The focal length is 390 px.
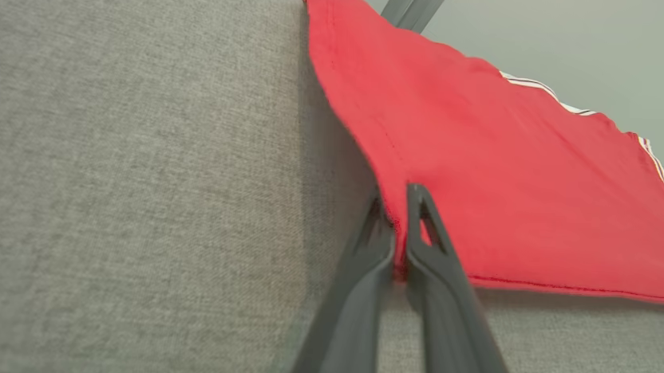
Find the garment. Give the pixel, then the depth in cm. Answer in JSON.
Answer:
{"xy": [515, 204], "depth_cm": 18.9}

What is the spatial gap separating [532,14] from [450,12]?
0.440 feet

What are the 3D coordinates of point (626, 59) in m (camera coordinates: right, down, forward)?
(0.529, -0.231, 0.626)

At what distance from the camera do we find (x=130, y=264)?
0.374 feet

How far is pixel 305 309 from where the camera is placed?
4.93 inches

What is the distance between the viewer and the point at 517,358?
0.480 feet

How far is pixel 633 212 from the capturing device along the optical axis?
0.24m

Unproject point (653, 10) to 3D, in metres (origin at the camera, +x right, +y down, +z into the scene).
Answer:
(0.522, -0.288, 0.553)

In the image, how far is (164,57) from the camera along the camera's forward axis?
0.16m

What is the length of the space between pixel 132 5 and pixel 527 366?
0.732 ft

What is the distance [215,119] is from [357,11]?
0.471 feet

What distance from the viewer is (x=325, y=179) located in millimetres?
159

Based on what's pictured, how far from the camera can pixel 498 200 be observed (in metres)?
0.18

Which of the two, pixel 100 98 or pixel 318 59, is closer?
pixel 100 98

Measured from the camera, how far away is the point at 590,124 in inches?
11.54

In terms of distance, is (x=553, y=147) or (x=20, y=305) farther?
(x=553, y=147)

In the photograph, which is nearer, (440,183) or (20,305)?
(20,305)

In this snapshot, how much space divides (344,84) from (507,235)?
0.11m
